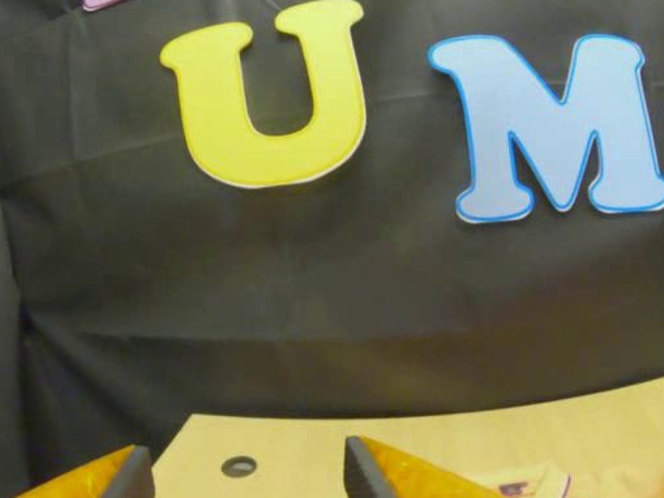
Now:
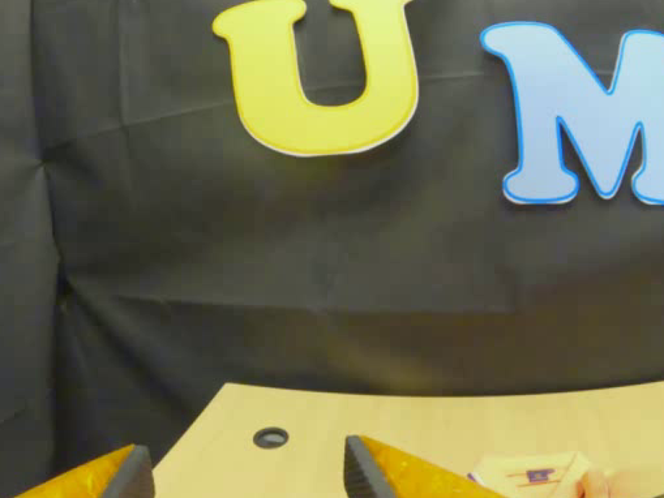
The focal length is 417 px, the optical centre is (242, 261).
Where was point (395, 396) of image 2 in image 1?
[362, 419]
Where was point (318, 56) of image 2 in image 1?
[265, 84]
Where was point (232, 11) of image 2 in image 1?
[180, 40]
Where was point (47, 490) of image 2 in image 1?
on the gripper
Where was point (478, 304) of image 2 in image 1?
[437, 324]
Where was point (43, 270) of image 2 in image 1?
[5, 307]
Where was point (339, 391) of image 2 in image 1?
[305, 418]
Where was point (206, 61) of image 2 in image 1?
[155, 93]
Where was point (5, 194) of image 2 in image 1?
out of view
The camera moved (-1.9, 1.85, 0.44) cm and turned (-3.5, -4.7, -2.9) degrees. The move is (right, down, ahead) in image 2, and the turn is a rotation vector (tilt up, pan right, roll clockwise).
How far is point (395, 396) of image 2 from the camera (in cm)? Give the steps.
Match in image 1: (362, 419)
Lens distortion: too large to triangulate
Depth ≈ 71.9 cm
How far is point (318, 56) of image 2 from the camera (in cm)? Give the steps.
Match in image 1: (265, 84)
Lens distortion: too large to triangulate
Depth ≈ 68.1 cm
